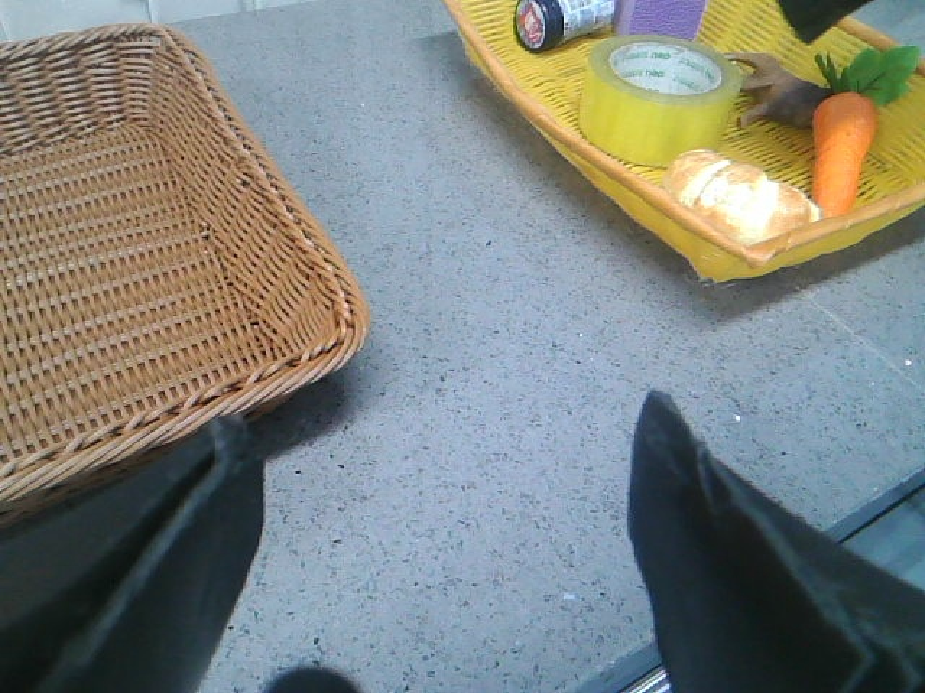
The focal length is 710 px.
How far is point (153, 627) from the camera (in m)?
0.077
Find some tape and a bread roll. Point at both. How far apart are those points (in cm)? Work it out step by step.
Tape: at (661, 98), depth ≈ 48.5 cm
Bread roll: at (737, 197), depth ≈ 40.8 cm
Difference in the image plane ≈ 8.3 cm
Depth difference = 48.5 − 40.8 = 7.7 cm
Straight-line distance = √(difference in the image plane² + depth difference²) = √(8.3² + 7.7²) = 11.3 cm
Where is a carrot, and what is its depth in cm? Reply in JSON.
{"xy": [837, 139], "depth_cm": 48.7}
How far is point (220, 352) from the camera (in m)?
0.362
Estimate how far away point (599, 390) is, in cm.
37.8
